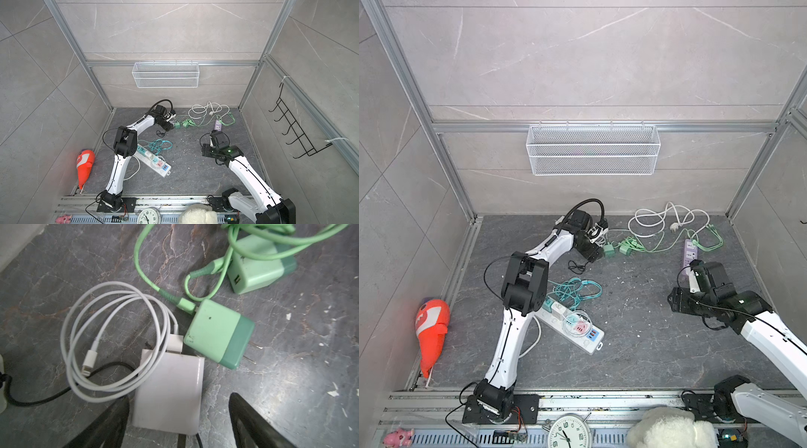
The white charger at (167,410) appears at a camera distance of 8.8 cm.
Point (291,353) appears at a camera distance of 12.1 cm.
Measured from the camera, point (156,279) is 13.1 cm away.
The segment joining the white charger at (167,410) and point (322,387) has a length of 14.6 cm.
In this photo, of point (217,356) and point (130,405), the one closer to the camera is point (217,356).
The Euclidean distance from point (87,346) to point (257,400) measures 17.1 cm.
